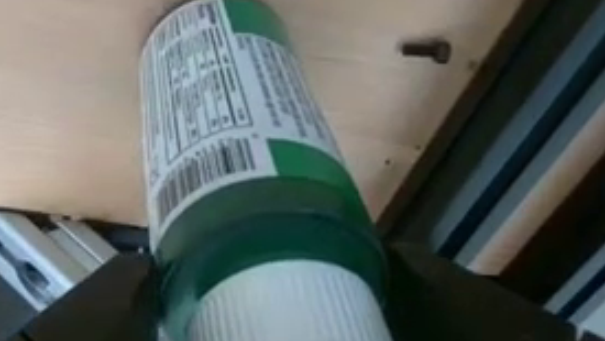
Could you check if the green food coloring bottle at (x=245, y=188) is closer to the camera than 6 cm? nope
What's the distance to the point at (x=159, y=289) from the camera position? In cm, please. It's roughly 9.7 cm from the lens.
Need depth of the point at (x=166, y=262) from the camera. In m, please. It's roughly 0.098 m from the lens.
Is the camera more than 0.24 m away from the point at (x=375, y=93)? nope
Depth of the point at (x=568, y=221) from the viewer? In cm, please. Depth: 23.2 cm.
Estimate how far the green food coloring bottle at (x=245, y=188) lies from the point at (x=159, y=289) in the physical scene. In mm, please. Straight line: 18 mm.
